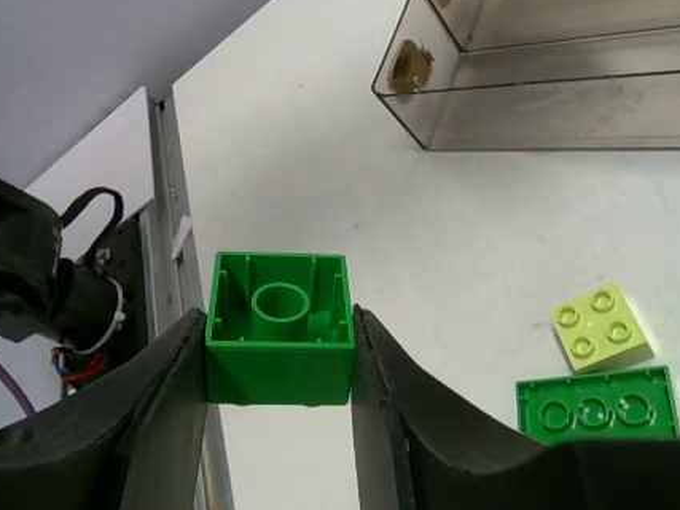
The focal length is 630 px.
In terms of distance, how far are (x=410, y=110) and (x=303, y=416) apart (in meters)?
0.195

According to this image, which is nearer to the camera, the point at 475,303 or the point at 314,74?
the point at 475,303

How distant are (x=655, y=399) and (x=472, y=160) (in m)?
0.177

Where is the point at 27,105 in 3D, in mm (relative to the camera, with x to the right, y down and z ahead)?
(-349, -167, 676)

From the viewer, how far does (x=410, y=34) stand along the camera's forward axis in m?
0.386

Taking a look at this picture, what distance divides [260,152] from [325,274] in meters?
0.378

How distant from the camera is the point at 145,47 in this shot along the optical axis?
0.666 meters

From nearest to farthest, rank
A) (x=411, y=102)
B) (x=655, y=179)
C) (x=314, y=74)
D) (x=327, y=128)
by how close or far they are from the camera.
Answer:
(x=655, y=179) → (x=411, y=102) → (x=327, y=128) → (x=314, y=74)

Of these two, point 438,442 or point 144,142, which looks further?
point 144,142

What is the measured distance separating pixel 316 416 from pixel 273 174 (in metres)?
0.206

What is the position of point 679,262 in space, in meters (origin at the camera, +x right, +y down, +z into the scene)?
(0.154, 0.003, 0.289)

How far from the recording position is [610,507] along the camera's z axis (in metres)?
0.033

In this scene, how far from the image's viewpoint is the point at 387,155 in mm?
426

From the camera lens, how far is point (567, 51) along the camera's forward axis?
1.244 ft

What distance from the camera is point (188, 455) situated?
11.4cm

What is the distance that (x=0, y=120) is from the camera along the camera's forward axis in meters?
0.681

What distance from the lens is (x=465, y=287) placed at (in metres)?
0.345
